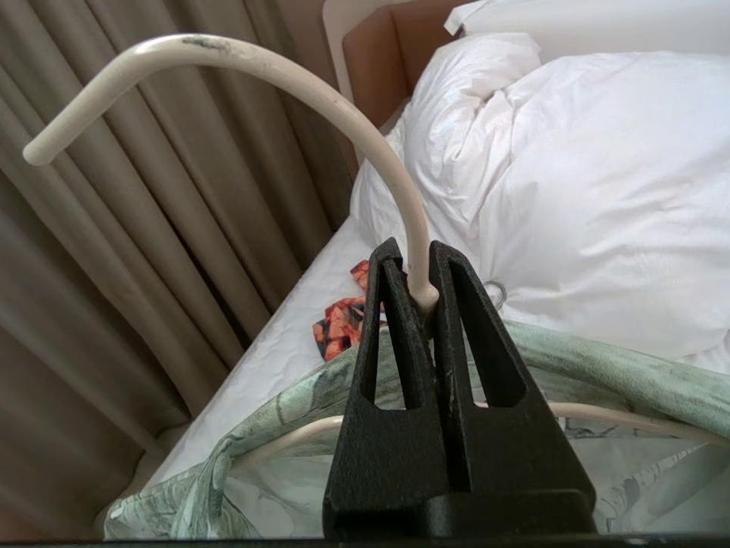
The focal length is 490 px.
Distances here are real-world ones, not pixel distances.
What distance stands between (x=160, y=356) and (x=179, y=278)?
0.907 ft

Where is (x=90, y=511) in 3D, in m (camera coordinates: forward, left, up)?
(1.705, 0.954, -0.825)

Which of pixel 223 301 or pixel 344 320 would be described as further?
pixel 223 301

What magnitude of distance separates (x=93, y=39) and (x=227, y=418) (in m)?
1.113

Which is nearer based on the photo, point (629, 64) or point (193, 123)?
point (629, 64)

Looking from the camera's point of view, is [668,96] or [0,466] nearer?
[668,96]

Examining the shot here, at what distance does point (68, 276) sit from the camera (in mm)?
1543

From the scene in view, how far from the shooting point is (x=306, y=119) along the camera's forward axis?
204.6 cm

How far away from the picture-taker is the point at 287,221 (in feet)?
6.852

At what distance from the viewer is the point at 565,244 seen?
805 millimetres

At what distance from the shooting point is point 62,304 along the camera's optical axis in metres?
1.545

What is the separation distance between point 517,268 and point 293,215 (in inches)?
52.99

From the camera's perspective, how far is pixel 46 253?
148.7cm

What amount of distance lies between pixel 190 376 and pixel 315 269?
73.4 centimetres

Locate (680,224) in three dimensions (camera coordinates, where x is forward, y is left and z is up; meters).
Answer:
(0.753, -0.503, 0.078)

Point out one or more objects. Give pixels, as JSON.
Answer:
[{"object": "hanger", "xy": [322, 92]}]

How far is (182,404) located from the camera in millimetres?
1887

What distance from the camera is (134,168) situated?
1.561 m
